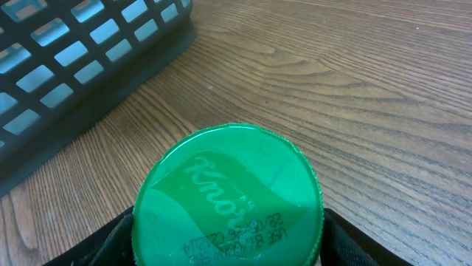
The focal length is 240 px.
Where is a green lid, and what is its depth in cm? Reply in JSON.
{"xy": [228, 210], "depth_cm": 7.6}
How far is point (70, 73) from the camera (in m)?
0.224
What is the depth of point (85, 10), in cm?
20.8
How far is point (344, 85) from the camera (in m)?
0.204
